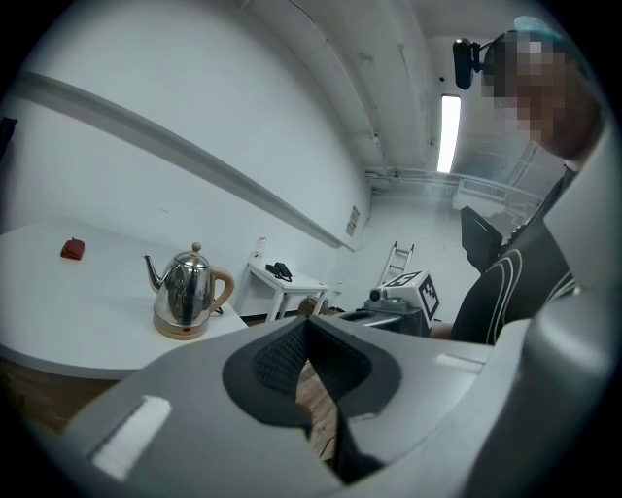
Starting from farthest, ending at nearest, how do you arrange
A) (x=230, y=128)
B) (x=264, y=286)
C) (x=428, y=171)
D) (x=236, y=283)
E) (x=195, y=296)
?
(x=428, y=171)
(x=264, y=286)
(x=236, y=283)
(x=230, y=128)
(x=195, y=296)

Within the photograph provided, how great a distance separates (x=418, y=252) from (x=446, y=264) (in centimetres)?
61.1

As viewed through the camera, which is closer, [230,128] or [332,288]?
[230,128]

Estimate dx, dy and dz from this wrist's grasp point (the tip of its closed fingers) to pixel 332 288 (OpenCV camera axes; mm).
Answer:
(455, 796, 2812)

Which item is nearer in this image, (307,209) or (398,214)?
(307,209)

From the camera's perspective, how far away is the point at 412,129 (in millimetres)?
1555

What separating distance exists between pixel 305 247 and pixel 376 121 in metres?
2.168

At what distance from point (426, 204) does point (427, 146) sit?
1.330m

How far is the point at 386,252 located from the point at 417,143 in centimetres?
211.0

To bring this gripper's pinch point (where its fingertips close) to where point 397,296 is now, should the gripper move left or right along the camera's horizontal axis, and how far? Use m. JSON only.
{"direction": "right", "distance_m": 0.114}

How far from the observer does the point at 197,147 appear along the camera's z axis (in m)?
0.727

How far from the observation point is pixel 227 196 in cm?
112.4

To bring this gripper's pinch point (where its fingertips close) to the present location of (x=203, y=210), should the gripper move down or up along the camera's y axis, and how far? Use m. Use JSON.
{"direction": "up", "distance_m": 0.344}

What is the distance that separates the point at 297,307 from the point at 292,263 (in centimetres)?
91.3

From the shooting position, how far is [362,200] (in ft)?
9.492

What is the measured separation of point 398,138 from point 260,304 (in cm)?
318.1

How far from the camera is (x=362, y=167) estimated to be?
2.566 metres

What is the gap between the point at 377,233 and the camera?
3.079 metres

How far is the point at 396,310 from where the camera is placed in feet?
0.536

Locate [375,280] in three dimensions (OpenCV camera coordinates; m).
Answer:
(1.351, 0.695, 2.845)

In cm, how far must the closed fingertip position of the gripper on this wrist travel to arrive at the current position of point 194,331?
37.9

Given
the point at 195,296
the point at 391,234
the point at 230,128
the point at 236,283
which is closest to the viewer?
the point at 195,296

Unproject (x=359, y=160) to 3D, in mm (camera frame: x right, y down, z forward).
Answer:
(901, -1592, 2408)

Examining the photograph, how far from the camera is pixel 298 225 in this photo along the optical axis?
1.862m

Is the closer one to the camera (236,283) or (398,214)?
(236,283)

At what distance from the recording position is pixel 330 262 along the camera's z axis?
2.714 metres

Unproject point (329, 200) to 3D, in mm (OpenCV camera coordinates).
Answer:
(278, -654, 2008)
